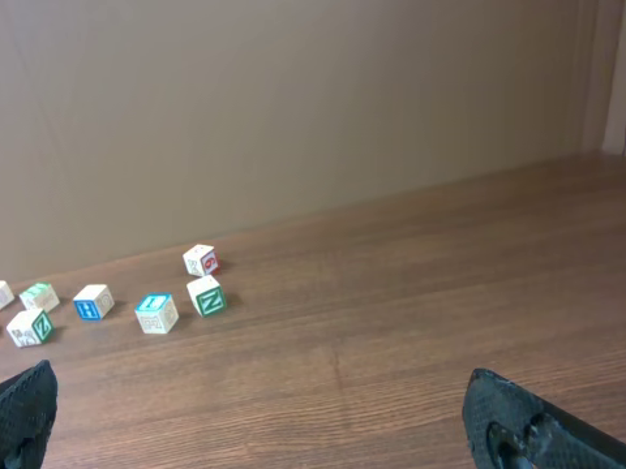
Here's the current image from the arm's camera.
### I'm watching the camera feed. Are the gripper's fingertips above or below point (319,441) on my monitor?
above

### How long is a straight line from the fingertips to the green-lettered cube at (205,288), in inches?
roughly 14.3 in

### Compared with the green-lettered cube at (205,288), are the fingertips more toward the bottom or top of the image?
bottom

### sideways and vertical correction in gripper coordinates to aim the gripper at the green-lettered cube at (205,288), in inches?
left by 2.4 in, then down by 6.7 in

